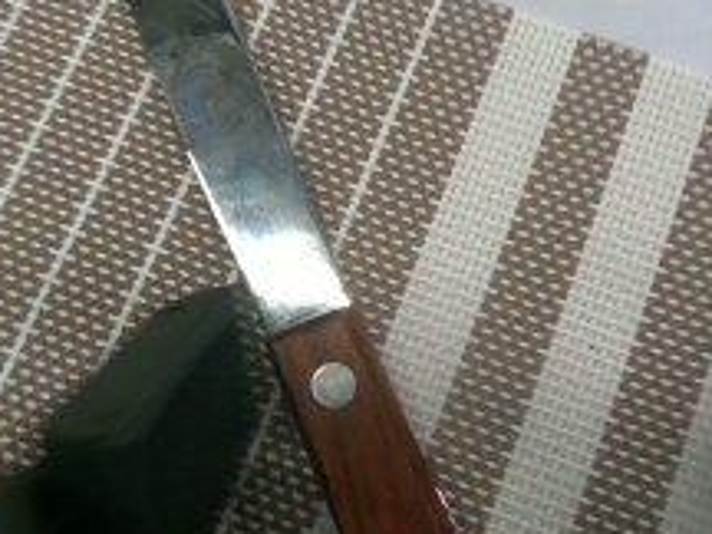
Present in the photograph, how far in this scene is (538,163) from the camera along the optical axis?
108 millimetres

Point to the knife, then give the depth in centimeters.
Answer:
(308,337), 9.6 centimeters

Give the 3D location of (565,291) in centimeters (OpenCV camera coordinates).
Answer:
(3.1, 0.4, 10.3)

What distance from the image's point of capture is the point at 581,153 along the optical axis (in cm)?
10.7

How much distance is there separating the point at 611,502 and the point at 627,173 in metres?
0.05

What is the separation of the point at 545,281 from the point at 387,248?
2.4 centimetres

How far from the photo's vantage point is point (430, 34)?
115mm

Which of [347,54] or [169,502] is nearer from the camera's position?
[169,502]

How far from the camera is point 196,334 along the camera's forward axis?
8.0cm

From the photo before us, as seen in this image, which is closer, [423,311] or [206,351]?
[206,351]

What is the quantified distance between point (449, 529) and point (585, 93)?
68mm

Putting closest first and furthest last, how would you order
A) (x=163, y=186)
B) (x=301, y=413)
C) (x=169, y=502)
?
(x=169, y=502) < (x=301, y=413) < (x=163, y=186)

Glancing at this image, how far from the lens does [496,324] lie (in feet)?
0.34

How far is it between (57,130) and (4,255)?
21mm

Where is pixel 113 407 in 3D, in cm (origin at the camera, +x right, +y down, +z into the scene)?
(-2.1, 1.3, 6.7)

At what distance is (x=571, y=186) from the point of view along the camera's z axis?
0.11 metres

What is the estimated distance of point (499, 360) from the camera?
0.335ft

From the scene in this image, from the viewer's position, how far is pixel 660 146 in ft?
0.35
